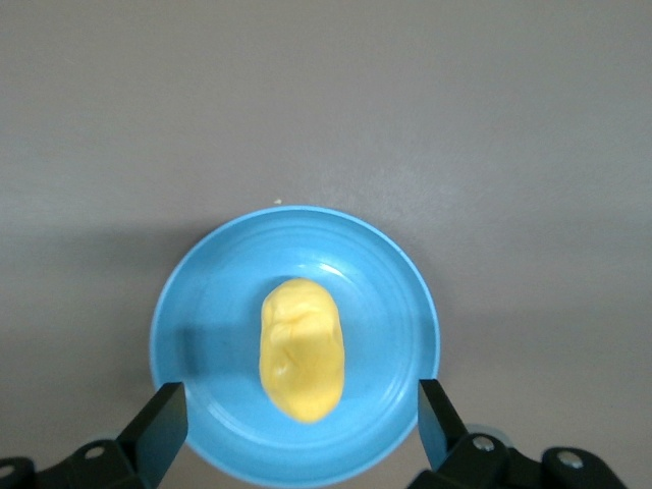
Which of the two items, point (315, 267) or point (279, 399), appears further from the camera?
point (315, 267)

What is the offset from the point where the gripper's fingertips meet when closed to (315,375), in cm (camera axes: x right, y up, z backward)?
(0.3, -1.8, -7.2)

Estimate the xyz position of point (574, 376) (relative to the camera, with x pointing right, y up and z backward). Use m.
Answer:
(0.190, -0.101, -0.303)

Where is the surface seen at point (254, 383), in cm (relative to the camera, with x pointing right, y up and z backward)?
(-5.3, -9.8, -28.0)

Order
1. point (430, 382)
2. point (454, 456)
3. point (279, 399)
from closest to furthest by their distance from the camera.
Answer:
point (454, 456) < point (430, 382) < point (279, 399)

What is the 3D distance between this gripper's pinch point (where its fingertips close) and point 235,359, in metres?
0.13

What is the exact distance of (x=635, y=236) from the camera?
11.76 inches

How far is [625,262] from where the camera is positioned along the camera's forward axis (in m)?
0.30

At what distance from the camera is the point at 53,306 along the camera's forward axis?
0.921 feet

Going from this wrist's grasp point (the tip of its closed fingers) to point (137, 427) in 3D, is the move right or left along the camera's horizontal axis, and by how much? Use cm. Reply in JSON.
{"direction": "left", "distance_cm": 4.7}

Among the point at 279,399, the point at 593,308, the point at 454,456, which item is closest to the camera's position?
the point at 454,456

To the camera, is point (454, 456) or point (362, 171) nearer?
point (454, 456)

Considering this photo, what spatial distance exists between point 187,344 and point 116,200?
11.4cm

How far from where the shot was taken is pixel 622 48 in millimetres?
290

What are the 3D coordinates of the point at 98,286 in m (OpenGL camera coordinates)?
(-0.166, -0.029, -0.282)

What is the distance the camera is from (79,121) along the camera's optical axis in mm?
274

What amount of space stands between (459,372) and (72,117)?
33.6 cm

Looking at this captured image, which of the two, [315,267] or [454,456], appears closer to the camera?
[454,456]

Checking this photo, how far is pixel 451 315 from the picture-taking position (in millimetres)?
296

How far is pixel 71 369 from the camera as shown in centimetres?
28.4

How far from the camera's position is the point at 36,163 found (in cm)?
27.4

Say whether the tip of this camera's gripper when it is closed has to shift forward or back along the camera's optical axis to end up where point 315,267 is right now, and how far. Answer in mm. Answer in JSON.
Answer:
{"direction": "forward", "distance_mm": 116}

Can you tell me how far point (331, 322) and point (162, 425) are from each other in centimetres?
13.1

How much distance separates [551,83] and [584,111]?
0.108 feet

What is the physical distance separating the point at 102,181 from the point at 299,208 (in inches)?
5.61

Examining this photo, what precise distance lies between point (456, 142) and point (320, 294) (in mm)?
151

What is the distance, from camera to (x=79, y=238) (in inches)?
10.98
